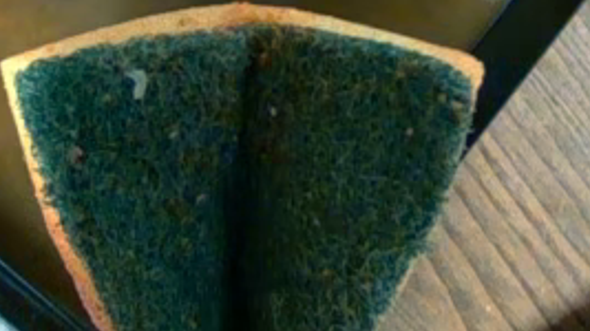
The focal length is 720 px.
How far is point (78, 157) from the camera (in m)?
0.073
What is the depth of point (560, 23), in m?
0.253
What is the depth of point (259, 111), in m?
0.081
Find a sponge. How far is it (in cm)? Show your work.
Location: (244, 131)
Endpoints: (75, 275), (457, 163)
Size in pixels = √((457 - 75)² + (275 - 163)²) = 398 px
True size ≈ 4.1 cm
Depth = focal length · true size / size in pixels = 720 · 4.1 / 398 = 7.4 cm
